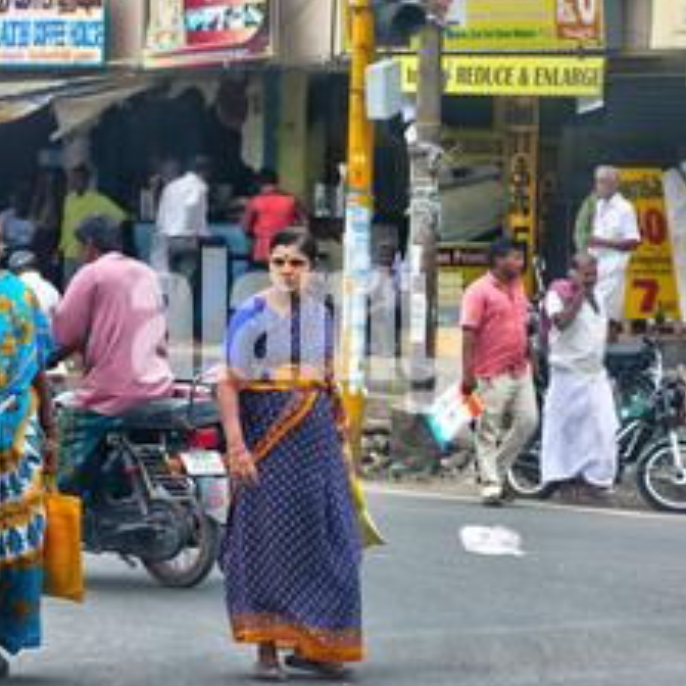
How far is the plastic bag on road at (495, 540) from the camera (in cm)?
1395.3
